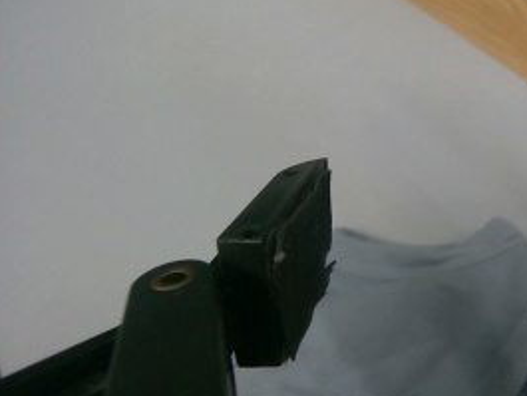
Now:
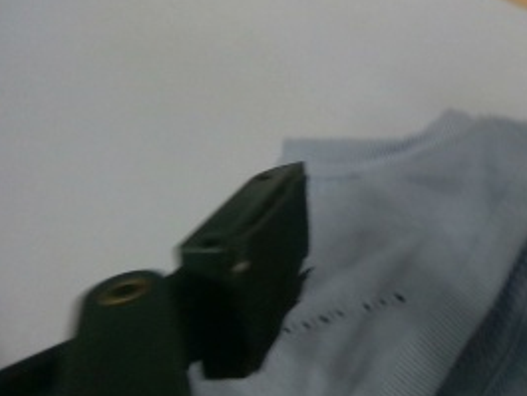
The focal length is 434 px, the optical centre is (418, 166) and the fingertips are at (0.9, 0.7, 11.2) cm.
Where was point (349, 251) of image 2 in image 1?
[376, 348]
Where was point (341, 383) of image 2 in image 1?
out of view
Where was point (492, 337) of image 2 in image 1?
out of view
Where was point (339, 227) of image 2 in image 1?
[368, 325]
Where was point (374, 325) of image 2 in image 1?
out of view
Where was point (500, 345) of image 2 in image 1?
out of view
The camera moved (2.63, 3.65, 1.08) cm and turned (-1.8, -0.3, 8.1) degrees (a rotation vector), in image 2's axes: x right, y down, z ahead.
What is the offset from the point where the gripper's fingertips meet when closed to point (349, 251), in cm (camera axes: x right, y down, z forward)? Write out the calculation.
Same point in image 1: (376, 348)
Lens distortion: small
With the camera's turn undone = (376, 348) rotated by (1.8, 0.3, -8.1) degrees = (404, 336)
Parallax in y = 336 − 251 = 85 px
Pixels from centre = 336 − 166 = 170 px
Depth = (focal length × move down − pixels from centre × move ahead) / parallax = (434 × 3.65 − 170 × 1.08) / 85 = (1584.1 − 183.6) / 85 = 1400.5 / 85 = 16.5 cm
Right of the camera = (x − centre x) × depth / focal length = (349 − 418) × 16.5 / 434 = -2.6 cm
Down from the camera = (y − centre y) × depth / focal length = (251 − 166) × 16.5 / 434 = 3.2 cm
From the fingertips = (right, down, depth) − fingertips = (-2.6, 3.2, 16.5) − (0.9, 0.7, 11.2) = (-3.5, 2.5, 5.3) cm
Between the fingers? no
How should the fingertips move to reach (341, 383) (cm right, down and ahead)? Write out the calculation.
Same point in image 1: out of view, so can't triangulate
Depth by eye ≈ 11.5 cm
Right of the camera = (x − centre x) × depth / focal length = (341 − 418) × 11.5 / 434 = -2.0 cm
Down from the camera = (y − centre y) × depth / focal length = (383 − 166) × 11.5 / 434 = 5.8 cm
From the fingertips = (right, down, depth) − fingertips = (-2.0, 5.8, 11.5) − (0.9, 0.7, 11.2) = (-2.9, 5.1, 0.3) cm
Between the fingers? no
